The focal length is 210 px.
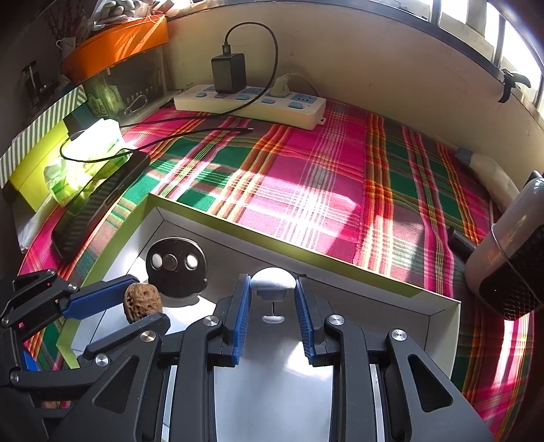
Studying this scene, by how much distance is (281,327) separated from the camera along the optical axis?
0.400 ft

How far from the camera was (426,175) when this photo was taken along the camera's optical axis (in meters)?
0.216

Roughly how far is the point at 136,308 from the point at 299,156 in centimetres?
20.6

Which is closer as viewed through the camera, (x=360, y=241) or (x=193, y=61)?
(x=360, y=241)

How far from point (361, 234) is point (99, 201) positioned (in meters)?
0.272

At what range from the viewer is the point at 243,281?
4.30 inches

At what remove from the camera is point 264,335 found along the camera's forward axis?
0.119 m

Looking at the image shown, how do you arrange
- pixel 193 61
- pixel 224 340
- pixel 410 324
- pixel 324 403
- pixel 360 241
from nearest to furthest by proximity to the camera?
pixel 224 340 → pixel 324 403 → pixel 410 324 → pixel 360 241 → pixel 193 61

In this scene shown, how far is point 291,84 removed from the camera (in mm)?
307

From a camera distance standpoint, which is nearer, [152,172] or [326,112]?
[152,172]

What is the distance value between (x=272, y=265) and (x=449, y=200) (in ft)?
0.787

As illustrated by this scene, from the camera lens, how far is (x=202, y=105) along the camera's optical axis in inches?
11.24

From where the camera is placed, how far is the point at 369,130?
26.7 centimetres

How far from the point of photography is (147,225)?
151 millimetres

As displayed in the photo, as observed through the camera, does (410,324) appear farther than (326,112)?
No

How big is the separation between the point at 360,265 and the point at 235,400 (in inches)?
5.12

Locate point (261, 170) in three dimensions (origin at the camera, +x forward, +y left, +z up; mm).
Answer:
(204, 9, 58)

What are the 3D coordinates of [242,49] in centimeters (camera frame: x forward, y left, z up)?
(28.8, 5.2, 34.1)

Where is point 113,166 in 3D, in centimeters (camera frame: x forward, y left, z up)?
(22.3, 22.0, 8.6)

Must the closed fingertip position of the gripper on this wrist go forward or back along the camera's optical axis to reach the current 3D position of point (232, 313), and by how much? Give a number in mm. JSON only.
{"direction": "back", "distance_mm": 45}

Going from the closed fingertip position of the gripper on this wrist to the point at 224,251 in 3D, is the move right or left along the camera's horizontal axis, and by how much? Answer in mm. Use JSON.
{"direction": "left", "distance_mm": 35}

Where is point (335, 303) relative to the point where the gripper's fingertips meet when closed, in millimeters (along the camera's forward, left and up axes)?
(0, -43, -14)

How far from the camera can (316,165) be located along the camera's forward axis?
201mm

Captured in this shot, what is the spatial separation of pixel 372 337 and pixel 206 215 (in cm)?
11.5

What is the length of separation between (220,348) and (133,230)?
0.119 metres

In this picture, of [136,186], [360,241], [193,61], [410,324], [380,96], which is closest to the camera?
[410,324]

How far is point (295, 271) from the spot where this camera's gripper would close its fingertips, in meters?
0.020
